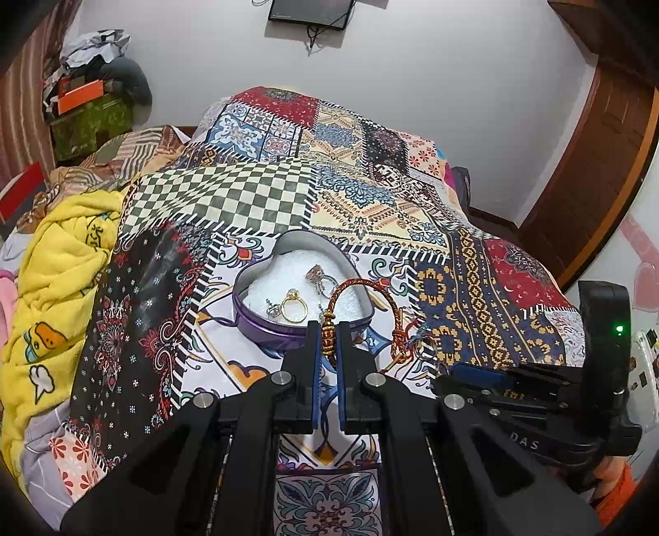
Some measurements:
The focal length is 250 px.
Q1. The point at [541, 286] is it farther from camera than the point at [447, 114]?
A1. Nope

Q2. Tell me the distance between the camera and the point at [419, 292]. I need it in centimetres. A rough figure will do. Number only.
A2. 25

Q3. Compare the depth of the point at [135, 370] and the point at [411, 309]; which is closer to the camera?
A3. point at [135, 370]

Q4. What distance separates the point at [183, 103] from the camera in centimetres? A rough figure will do. Number only.
A4. 109

Q5. What is the Euclidean distance between the point at [296, 222] and the point at [447, 114] in centimetres? A rough figure will do. Number only.
A5. 152

Q6. Could you estimate how far the point at [296, 222] is from the camera in centimetres? A rough figure will do. Number only.
A6. 27

Q7. If you stretched a string from the point at [541, 286] straight to the point at [183, 103], how long would it be in centimetres? A rough figure will do. Number only.
A7. 174

